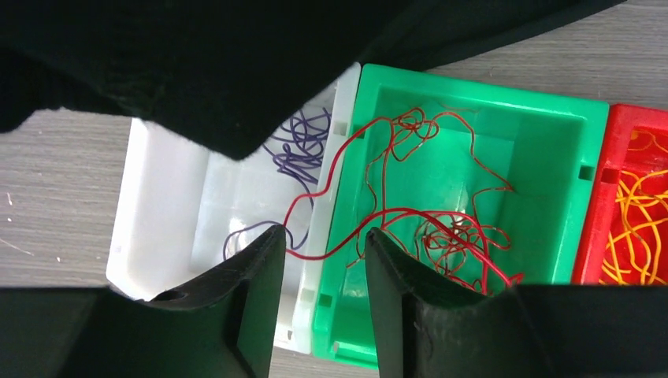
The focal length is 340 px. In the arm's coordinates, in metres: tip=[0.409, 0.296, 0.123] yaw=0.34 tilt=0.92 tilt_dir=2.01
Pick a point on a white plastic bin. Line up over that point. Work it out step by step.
White plastic bin: pixel (195, 194)
Going straight down, the gripper lands at: (330, 230)
Gap right in the picture ≈ -0.109 m
Gap up in the picture ≈ 0.021 m
Picture right, in the arm's axes = (cos(yaw), sin(yaw)) = (cos(0.34), sin(0.34)) = (0.943, 0.333)
Picture up, in the arm's axes = (-sin(yaw), cos(yaw)) = (-0.333, 0.943)
Move = gap right · picture right + gap up · picture up = -0.109 · (0.943, 0.333) + 0.021 · (-0.333, 0.943) = (-0.110, -0.016) m
Goal = tip + move = (0.409, 0.296) + (-0.110, -0.016) = (0.299, 0.280) m
Length of the move = √((-0.110)² + (-0.016)²) = 0.111 m
Lined up to begin with (within 0.02 m)? 0.111 ≥ 0.02, so no
